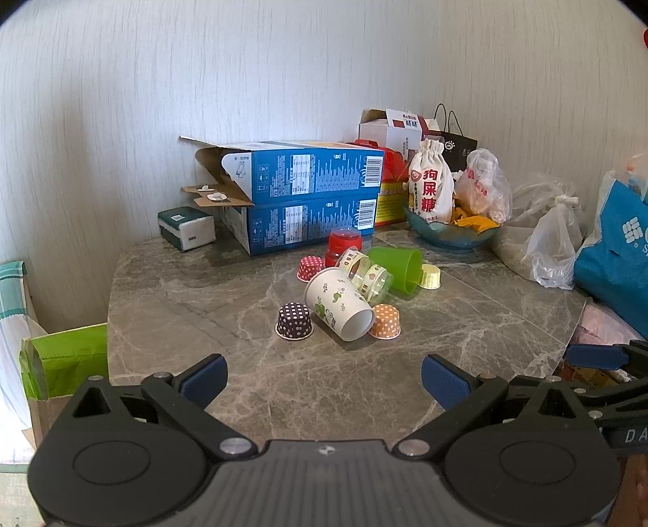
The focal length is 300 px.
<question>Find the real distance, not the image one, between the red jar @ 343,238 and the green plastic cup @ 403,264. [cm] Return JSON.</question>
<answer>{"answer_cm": 11.0}</answer>
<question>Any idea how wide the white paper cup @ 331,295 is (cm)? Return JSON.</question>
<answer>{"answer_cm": 5.6}</answer>
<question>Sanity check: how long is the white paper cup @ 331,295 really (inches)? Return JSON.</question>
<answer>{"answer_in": 3.8}</answer>
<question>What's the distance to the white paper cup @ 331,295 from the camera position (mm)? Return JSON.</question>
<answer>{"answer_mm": 369}</answer>
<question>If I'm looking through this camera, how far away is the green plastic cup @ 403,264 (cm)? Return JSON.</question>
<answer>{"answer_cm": 44.5}</answer>
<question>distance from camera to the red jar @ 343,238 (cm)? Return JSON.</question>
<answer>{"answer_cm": 49.1}</answer>
